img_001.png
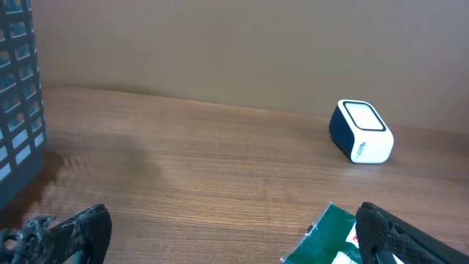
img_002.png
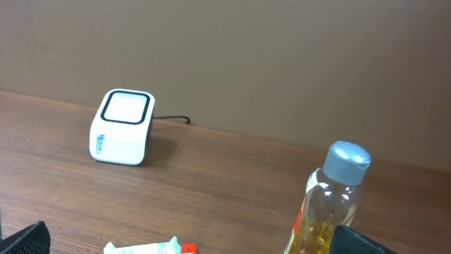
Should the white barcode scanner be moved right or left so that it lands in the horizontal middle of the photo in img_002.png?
right
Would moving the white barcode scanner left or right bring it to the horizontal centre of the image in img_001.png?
left
